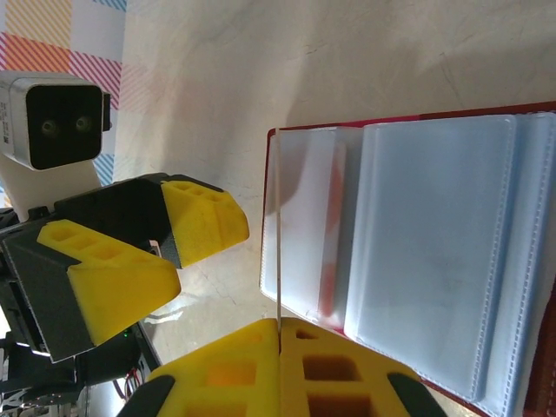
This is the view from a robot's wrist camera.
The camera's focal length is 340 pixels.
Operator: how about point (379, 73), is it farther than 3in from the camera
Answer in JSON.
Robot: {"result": true}
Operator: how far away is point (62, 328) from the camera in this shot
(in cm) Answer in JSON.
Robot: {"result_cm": 13.5}
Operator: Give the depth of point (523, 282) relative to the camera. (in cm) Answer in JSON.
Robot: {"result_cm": 10.2}
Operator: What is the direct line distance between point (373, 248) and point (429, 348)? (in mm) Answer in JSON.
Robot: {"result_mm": 43}
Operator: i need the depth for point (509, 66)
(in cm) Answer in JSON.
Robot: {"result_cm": 11.4}
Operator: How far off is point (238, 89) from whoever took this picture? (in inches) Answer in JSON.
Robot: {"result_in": 10.2}
